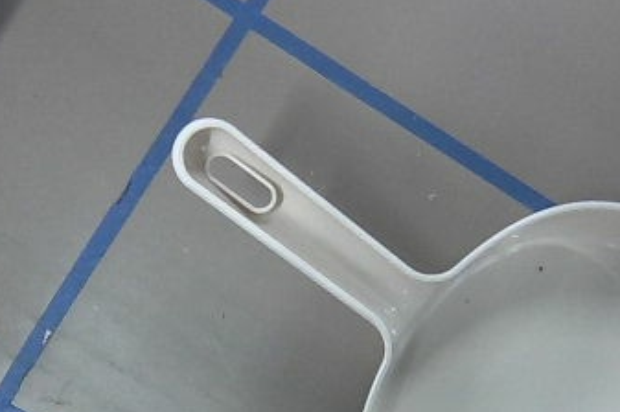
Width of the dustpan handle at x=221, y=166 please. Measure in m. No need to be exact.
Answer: 0.04 metres
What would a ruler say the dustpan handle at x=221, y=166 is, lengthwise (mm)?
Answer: 149 millimetres
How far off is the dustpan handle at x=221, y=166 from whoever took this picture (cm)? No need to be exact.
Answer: 44 centimetres
